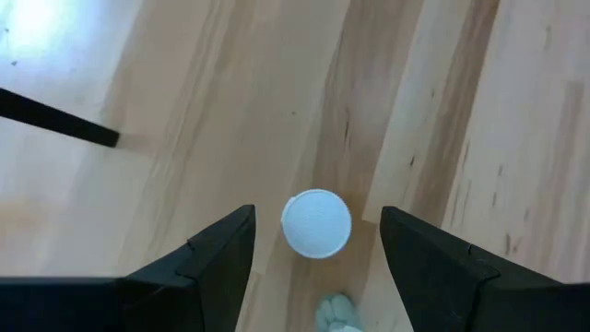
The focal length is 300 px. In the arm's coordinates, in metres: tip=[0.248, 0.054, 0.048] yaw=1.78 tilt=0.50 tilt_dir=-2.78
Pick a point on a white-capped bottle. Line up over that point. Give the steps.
White-capped bottle: pixel (315, 222)
Spot straight below the gripper: (324, 220)
Gap right in the image ≈ -0.003 m
Gap up in the image ≈ 0.000 m
Image right, in the arm's axes = (cos(yaw), sin(yaw)) = (cos(1.78), sin(1.78)) = (-0.208, 0.978)
Image up, in the arm's axes = (-sin(yaw), cos(yaw)) = (-0.978, -0.208)
Move = gap right × image right + gap up × image up = -0.003 × (-0.208, 0.978) + 0.000 × (-0.978, -0.208) = (0.001, -0.003) m
Goal = tip + move = (0.248, 0.054) + (0.001, -0.003) = (0.249, 0.051) m
Length of the move = √(0.001² + (-0.003)²) = 0.003 m
Lined up already (within 0.02 m)? 0.003 < 0.02, so yes
